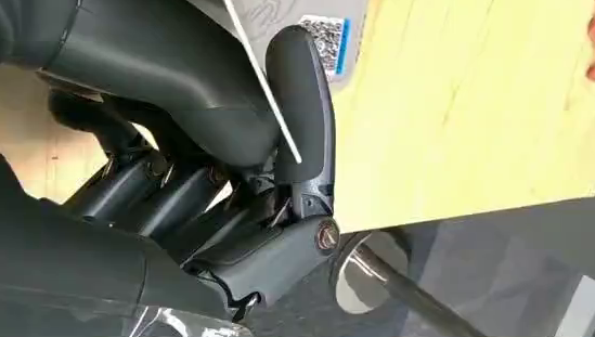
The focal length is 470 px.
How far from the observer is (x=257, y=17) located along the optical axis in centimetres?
15.8

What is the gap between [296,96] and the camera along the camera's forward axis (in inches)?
4.80

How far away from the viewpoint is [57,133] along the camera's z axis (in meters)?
0.174

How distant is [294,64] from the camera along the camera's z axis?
0.121 m

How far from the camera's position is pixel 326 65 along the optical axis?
18.3cm

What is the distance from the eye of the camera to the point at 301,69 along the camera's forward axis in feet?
0.399

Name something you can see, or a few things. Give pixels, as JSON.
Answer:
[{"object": "thin white card", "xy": [234, 15]}]

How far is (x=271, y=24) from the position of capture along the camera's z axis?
0.162 metres

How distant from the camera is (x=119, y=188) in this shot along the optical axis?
14.4 cm
